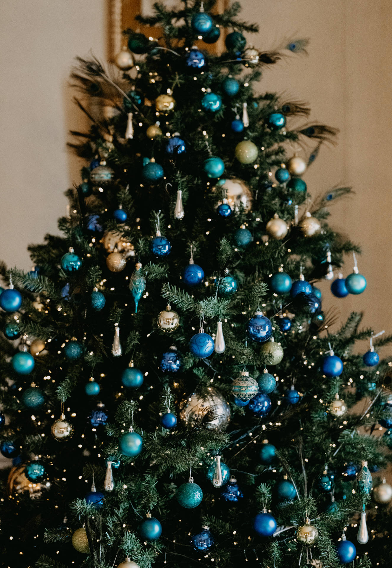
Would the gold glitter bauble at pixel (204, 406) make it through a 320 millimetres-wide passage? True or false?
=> true
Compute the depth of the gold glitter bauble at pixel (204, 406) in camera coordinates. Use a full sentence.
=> The z-distance from the camera to the gold glitter bauble at pixel (204, 406) is 72.1 inches.
